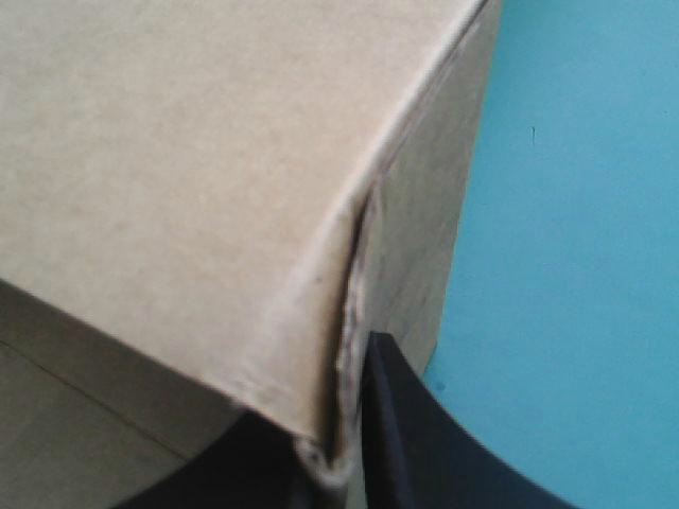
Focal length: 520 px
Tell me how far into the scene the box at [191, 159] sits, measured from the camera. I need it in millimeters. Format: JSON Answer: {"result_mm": 85}
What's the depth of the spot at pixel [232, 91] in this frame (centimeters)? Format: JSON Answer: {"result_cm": 9.4}
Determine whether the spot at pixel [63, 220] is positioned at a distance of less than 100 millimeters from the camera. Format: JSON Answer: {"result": true}
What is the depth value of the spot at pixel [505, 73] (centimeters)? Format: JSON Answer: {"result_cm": 34.8}
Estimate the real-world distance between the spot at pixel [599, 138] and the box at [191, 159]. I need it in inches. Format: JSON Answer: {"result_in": 11.5}
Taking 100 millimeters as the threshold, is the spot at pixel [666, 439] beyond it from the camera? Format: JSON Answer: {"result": true}
